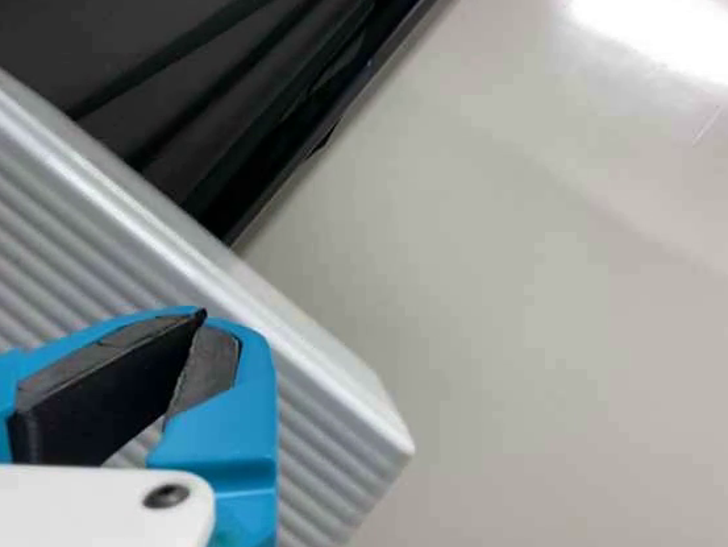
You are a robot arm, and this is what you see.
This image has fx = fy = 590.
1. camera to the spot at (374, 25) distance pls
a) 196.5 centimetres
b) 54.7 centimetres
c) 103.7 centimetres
c)
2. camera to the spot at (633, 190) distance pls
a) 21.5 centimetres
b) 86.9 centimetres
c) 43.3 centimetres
b)
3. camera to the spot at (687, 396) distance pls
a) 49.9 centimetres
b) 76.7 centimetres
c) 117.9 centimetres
b)
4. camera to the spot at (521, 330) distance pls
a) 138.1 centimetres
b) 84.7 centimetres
b)
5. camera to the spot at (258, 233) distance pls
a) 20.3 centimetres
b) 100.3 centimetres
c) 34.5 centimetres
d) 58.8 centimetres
b)
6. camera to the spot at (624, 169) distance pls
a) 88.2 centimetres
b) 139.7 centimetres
a)
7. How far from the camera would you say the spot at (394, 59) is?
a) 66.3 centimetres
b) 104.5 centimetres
b)
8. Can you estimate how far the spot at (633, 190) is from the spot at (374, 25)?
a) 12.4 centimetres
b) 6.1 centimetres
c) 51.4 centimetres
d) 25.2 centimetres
c)
